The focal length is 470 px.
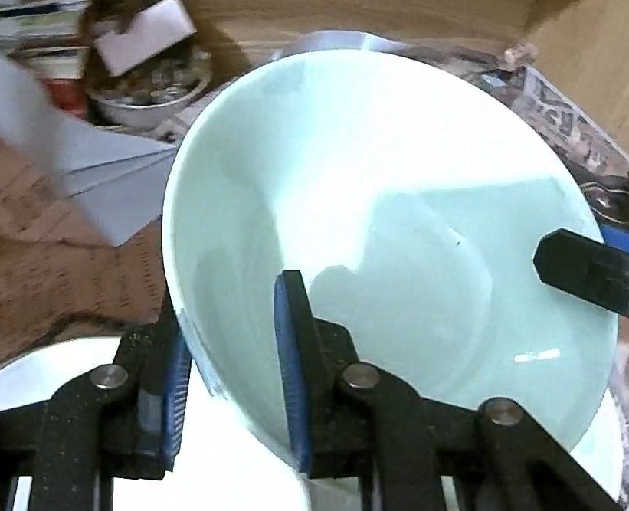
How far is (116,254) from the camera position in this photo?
266 millimetres

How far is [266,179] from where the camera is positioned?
0.505 feet

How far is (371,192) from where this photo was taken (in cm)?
17.8

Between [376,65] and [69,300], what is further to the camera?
[69,300]

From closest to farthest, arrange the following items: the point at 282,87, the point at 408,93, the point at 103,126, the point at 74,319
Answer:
the point at 282,87 → the point at 408,93 → the point at 74,319 → the point at 103,126

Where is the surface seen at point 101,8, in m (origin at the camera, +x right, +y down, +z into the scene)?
(-0.150, -0.174, 0.276)

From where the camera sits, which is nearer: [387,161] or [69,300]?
[387,161]

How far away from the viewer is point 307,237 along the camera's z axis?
16.5 cm

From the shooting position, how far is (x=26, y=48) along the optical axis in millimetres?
227

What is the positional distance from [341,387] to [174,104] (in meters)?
0.293

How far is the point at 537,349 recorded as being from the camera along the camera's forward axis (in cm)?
14.7

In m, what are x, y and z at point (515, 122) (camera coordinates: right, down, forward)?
(0.077, -0.046, 0.160)

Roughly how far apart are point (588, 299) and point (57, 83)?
0.318m

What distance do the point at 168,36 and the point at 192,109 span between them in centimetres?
5.9

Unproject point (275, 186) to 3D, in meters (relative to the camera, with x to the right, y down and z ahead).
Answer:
(-0.013, -0.023, 0.158)

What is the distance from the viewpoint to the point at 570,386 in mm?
129

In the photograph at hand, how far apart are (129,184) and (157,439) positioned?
0.259 metres

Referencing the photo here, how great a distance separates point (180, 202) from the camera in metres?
0.114

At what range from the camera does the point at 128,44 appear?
293 millimetres

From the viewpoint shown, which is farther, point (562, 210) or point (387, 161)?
point (387, 161)

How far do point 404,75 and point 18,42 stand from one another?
0.742 ft

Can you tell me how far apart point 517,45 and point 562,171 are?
0.457 metres

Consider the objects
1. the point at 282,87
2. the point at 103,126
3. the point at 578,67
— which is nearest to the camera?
the point at 282,87
